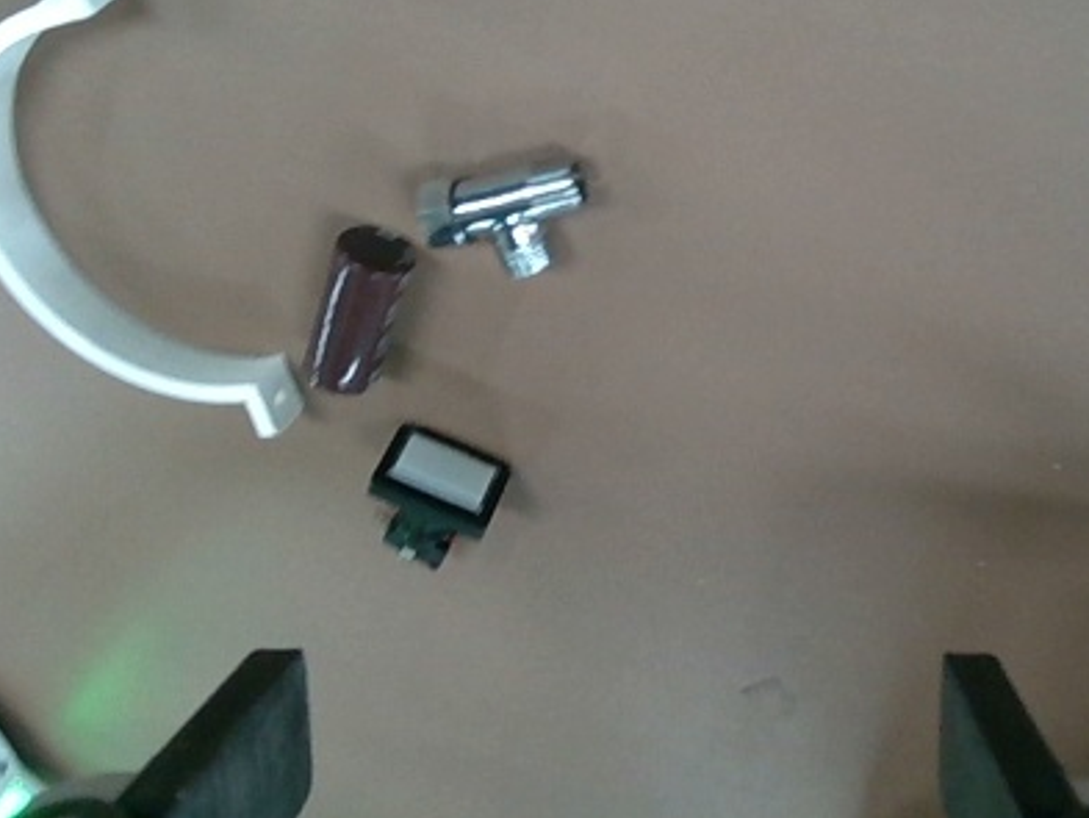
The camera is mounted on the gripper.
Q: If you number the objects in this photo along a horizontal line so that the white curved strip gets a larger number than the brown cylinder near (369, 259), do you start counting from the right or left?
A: right
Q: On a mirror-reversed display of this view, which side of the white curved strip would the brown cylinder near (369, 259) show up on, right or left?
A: left
